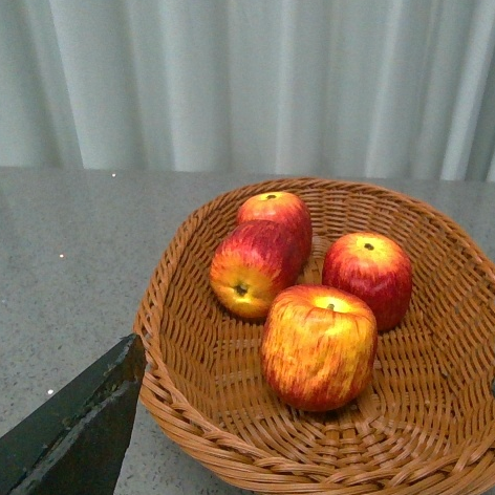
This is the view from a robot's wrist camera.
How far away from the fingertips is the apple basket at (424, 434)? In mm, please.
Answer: 177
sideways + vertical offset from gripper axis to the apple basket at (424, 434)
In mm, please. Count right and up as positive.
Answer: [77, -140]
